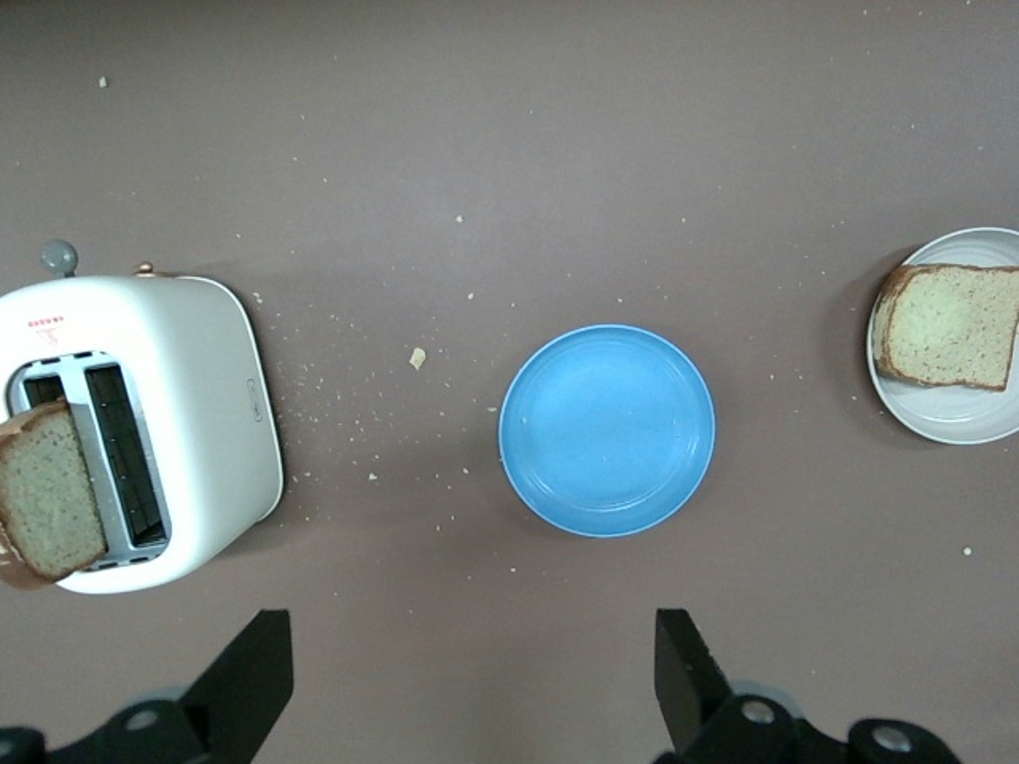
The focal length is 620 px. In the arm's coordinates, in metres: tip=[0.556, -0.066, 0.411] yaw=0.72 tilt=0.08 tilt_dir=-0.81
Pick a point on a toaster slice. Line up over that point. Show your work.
Toaster slice: at (50, 494)
Going straight down, the gripper lands at: (502, 381)
Error right in the picture ~ -0.284 m
Error up in the picture ~ -0.036 m
Picture right, in the arm's axes = (cos(yaw), sin(yaw)) = (cos(0.72), sin(0.72)) = (0.752, 0.659)
Picture up, in the arm's axes = (-sin(yaw), cos(yaw)) = (-0.659, 0.752)
Move = error right * picture right + error up * picture up = -0.284 * (0.752, 0.659) + (-0.036) * (-0.659, 0.752) = (-0.190, -0.214) m
Target = tip + move = (0.556, -0.066) + (-0.190, -0.214) = (0.366, -0.280) m
Length of the move = sqrt((-0.190)**2 + (-0.214)**2) = 0.286 m
Lined up already (within 0.02 m)? 0.286 >= 0.02, so no
